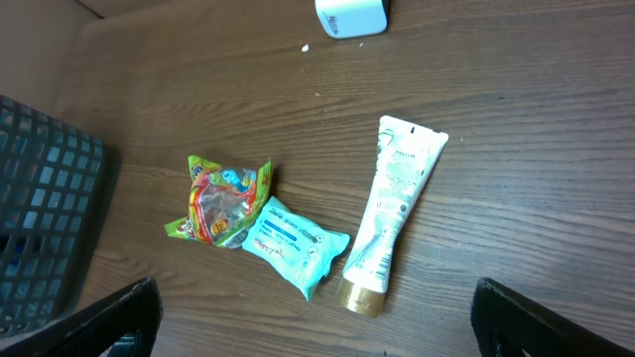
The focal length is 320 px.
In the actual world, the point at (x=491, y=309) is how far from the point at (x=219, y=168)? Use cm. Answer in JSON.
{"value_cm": 42.4}

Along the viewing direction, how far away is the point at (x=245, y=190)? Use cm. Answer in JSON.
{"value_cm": 42.7}

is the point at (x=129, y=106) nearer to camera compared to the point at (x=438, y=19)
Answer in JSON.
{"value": false}

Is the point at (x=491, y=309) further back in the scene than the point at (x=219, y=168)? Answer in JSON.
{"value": false}

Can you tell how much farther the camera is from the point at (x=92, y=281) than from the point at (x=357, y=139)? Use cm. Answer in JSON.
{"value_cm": 17.4}

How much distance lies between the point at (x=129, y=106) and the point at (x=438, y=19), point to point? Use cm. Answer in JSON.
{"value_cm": 60.9}

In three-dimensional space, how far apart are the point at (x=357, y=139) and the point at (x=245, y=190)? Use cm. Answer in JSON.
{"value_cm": 16.1}

